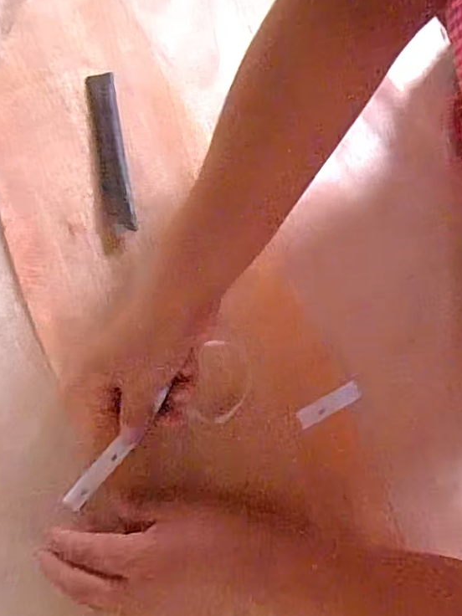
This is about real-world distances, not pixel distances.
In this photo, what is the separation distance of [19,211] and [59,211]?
0.03 m

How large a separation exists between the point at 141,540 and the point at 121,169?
0.27 meters

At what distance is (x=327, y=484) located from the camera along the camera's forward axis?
36.4 centimetres

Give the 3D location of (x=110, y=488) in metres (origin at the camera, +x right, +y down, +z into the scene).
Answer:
(-0.081, 0.121, 0.360)

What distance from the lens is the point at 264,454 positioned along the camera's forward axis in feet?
1.21

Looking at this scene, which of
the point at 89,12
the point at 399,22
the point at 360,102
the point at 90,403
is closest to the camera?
the point at 399,22

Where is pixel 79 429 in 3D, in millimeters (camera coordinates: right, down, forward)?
(-109, 87, 381)

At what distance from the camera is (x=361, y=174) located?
0.44 m

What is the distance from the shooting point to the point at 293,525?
0.34m

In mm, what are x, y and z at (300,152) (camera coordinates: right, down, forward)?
(44, -99, 319)

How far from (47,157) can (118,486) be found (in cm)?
26.1

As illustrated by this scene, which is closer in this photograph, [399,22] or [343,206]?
[399,22]

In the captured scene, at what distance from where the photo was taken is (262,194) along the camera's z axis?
1.087 feet

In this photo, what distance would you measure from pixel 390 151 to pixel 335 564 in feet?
1.06

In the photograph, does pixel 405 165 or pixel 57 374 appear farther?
pixel 405 165

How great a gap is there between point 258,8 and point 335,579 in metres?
0.46

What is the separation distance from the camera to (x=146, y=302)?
386mm

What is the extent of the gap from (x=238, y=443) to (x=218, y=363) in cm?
5.8

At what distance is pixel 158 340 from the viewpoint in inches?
14.98

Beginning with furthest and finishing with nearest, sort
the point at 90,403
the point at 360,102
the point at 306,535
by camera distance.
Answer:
the point at 90,403, the point at 306,535, the point at 360,102

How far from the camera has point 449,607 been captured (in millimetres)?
307

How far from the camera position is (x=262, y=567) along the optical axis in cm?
32.9

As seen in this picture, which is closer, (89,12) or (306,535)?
(306,535)
